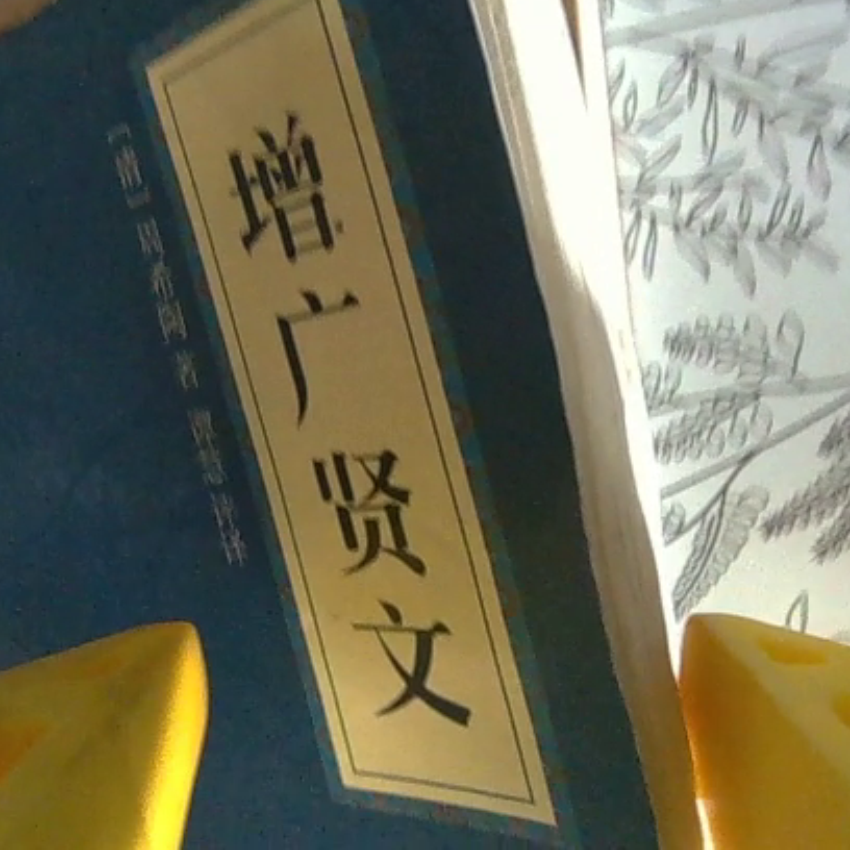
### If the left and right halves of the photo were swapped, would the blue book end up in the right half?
yes

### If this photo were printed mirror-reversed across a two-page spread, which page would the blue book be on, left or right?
right

